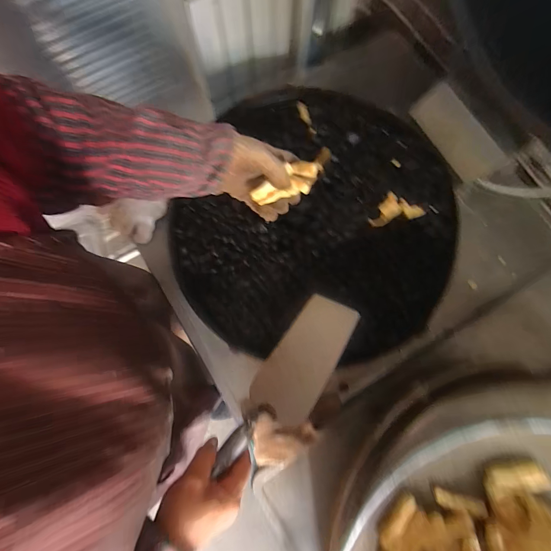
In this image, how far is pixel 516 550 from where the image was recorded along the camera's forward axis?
1.184 feet

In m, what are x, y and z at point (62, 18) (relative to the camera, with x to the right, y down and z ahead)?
(-0.439, -0.530, 0.619)

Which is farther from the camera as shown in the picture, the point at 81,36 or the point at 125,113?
the point at 81,36

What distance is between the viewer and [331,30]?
0.825 meters

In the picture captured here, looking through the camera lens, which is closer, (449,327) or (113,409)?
(113,409)

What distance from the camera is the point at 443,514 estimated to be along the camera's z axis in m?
0.396

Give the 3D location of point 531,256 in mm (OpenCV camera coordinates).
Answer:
(572, -43, 669)

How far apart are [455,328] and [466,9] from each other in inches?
26.23

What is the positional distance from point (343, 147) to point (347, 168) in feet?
0.157

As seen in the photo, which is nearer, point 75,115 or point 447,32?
point 75,115

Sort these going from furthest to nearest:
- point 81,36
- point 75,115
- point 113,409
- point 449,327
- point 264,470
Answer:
1. point 81,36
2. point 449,327
3. point 264,470
4. point 75,115
5. point 113,409

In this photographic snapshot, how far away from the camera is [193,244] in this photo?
0.567 m

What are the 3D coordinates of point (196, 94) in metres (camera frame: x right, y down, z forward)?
(-0.211, -0.481, 0.796)

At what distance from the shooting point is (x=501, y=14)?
58.5 centimetres

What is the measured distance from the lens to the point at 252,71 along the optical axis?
766mm

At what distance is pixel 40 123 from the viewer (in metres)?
0.281

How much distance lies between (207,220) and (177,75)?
44.7 centimetres

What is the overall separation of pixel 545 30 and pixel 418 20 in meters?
0.283

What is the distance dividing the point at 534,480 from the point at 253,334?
43.9 centimetres

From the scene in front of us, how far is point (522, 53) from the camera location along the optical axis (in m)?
0.581

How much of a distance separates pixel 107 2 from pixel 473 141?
772mm

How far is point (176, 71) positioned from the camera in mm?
739

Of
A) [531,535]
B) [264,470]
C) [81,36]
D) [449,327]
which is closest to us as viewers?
[531,535]
